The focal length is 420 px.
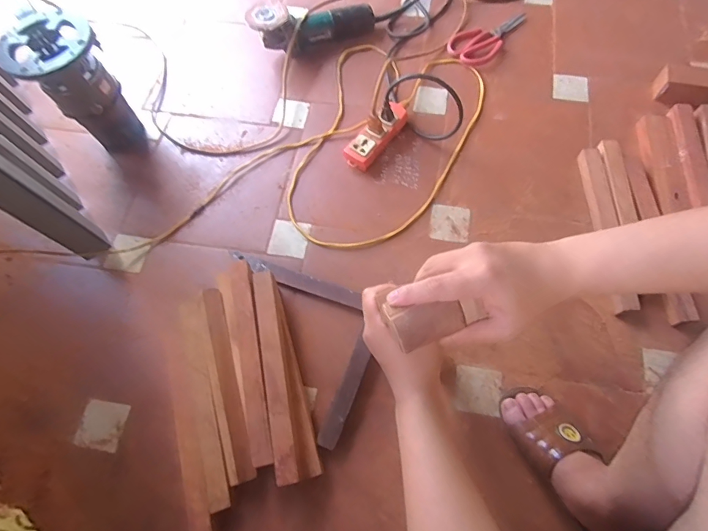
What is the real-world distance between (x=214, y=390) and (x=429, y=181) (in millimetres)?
561

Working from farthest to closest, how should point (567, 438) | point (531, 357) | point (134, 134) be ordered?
1. point (134, 134)
2. point (531, 357)
3. point (567, 438)

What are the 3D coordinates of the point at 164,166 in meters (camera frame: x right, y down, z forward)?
(-0.405, -0.213, 0.921)

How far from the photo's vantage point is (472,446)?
0.649m

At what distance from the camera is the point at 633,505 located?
17.68 inches

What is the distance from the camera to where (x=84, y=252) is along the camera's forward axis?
76.8 centimetres

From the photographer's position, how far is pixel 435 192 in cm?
84.1

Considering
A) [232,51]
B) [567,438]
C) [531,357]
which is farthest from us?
[232,51]

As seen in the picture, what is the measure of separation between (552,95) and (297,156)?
591 millimetres

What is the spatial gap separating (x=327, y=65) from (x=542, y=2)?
0.574 m

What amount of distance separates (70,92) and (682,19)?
1364 millimetres

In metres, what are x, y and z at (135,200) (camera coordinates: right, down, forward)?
(-0.447, -0.134, 0.887)

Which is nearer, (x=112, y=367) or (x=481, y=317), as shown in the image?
(x=481, y=317)

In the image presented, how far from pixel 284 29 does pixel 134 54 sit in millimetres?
398

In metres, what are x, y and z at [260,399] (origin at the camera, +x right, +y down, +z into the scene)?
(-0.142, 0.206, 0.650)

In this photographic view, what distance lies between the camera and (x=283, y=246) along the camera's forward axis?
2.693ft

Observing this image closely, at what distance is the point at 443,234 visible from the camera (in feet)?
2.630

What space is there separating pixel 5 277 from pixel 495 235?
0.951 metres

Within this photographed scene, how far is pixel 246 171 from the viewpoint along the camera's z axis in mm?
899

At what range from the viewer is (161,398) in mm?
712

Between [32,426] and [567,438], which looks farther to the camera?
[32,426]

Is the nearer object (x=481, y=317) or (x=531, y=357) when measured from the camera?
(x=481, y=317)

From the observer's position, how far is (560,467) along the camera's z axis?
56.6cm
